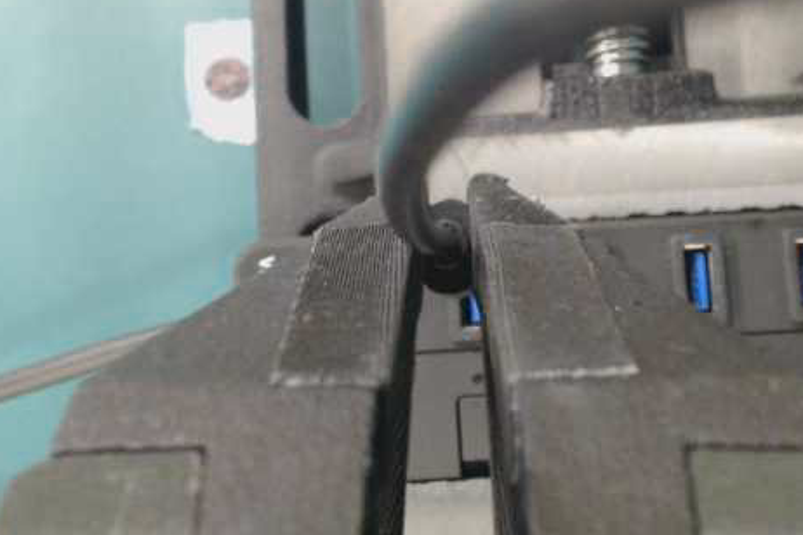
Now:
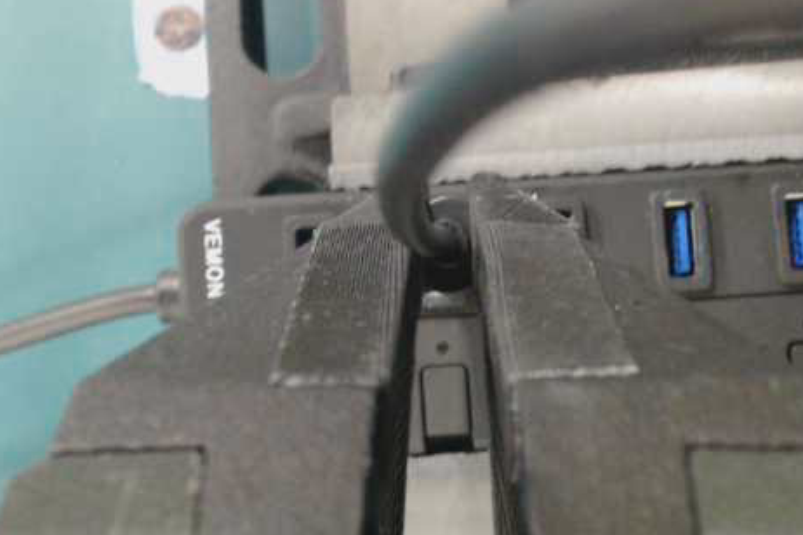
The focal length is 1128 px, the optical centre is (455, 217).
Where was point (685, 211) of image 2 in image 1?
[703, 253]
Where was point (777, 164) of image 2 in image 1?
[789, 210]
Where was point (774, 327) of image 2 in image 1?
[787, 362]
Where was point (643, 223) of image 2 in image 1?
[665, 263]
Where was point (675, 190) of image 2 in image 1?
[694, 233]
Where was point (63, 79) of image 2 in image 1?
[119, 125]
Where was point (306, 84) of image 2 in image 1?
[347, 132]
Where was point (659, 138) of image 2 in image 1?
[679, 185]
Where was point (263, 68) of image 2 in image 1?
[306, 117]
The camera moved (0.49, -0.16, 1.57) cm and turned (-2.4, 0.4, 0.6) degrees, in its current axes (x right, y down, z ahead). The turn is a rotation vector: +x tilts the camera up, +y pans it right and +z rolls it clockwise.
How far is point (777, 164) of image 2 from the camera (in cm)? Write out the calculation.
Match in image 1: (789, 210)
Lens distortion: small
Without the rotation = (789, 210) rotated by (2.4, -0.4, -0.6) degrees = (781, 159)
Shift in y = 159 − 164 = -5 px, too small to triangulate
Estimated depth ≈ 19.5 cm
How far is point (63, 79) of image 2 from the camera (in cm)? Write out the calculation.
Match in image 1: (119, 125)
Lens distortion: small
Without the rotation = (119, 125) rotated by (2.4, -0.4, -0.6) degrees = (108, 81)
Shift in x = 108 − 63 = 45 px
Pixels from centre = 108 − 455 = -347 px
Depth = (focal length × move right − pixels from centre × move ahead) ÷ shift = (1128 × 0.49 − (-347) × 1.57) ÷ 45 = (552.72 − (-544.79)) ÷ 45 = 1097.51 ÷ 45 = 24.4 cm
